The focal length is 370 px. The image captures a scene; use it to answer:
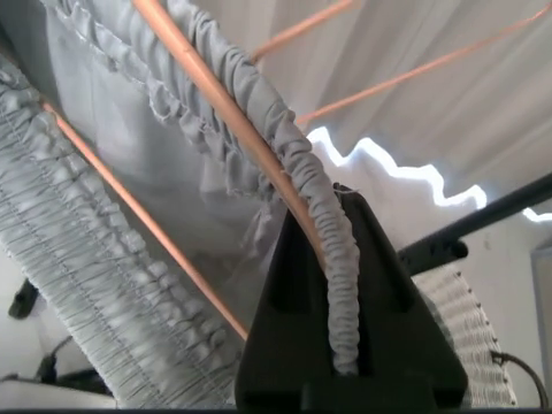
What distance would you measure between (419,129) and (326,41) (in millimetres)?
428

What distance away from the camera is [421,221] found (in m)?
1.317

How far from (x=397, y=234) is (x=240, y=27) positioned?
82.5 centimetres

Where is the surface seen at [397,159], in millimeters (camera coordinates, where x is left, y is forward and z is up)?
(-444, 1340, 175)

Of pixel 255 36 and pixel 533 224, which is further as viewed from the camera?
pixel 533 224

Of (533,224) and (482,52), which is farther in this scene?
(533,224)

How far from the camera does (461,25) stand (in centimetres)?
82.6

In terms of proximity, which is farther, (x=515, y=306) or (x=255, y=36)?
(x=515, y=306)

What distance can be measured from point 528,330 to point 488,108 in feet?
2.661

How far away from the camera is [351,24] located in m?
0.890

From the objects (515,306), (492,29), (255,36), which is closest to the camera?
(492,29)

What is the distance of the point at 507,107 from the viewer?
996 mm

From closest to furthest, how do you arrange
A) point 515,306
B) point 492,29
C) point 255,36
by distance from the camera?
1. point 492,29
2. point 255,36
3. point 515,306

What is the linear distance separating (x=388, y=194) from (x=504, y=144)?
40.0cm

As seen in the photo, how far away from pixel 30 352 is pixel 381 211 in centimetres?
110.6

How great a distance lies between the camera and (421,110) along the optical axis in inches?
43.18

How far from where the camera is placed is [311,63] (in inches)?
41.22

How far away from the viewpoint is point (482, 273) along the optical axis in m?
1.303

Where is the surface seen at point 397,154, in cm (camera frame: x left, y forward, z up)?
(-43.5, 131.3, 18.8)

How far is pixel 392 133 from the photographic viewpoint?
4.029ft

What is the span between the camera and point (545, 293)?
1.288 m

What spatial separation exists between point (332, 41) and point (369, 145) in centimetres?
45.9

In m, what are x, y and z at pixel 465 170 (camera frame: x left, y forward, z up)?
(-0.671, 1.283, 0.129)
